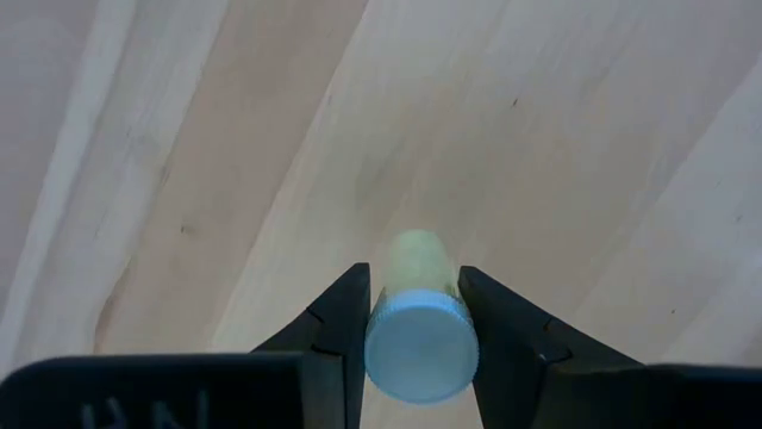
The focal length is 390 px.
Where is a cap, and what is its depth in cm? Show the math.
Location: (419, 349)
Endpoints: (421, 290), (421, 403)
Span in pixels = 403 − 290 = 113 px
True span ≈ 2.5 cm
Distance from the camera = focal length × true span ÷ span in pixels = 390 × 2.5 ÷ 113 = 8.6 cm
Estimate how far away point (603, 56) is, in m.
0.15
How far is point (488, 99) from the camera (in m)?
0.15
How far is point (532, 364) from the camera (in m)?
0.06
